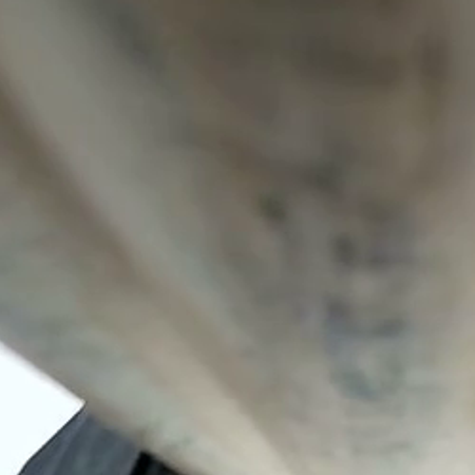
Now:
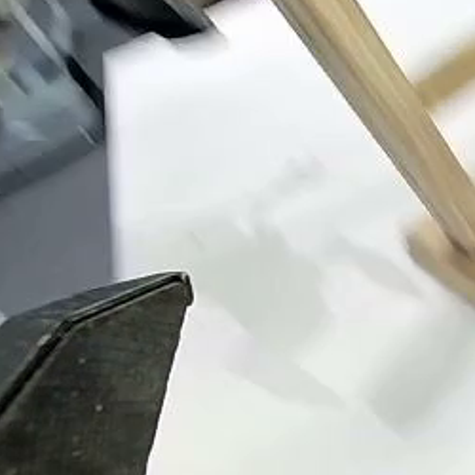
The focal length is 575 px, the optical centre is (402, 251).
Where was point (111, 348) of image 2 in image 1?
on the gripper
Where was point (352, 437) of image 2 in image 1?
out of view
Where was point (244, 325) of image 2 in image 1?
out of view
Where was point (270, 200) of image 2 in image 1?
out of view
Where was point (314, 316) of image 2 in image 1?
out of view
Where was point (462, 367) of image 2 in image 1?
out of view
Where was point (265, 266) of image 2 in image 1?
out of view
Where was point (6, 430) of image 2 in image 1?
on the gripper
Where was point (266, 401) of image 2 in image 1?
out of view
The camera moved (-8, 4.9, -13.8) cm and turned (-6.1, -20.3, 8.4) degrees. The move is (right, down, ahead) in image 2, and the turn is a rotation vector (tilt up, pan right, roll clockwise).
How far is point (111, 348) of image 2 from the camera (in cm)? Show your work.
Match in image 1: it moves with the camera, so can't triangulate
Estimated depth ~ 7.8 cm
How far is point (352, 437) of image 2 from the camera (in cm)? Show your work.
Match in image 1: out of view, so can't triangulate
Estimated depth ~ 31.5 cm
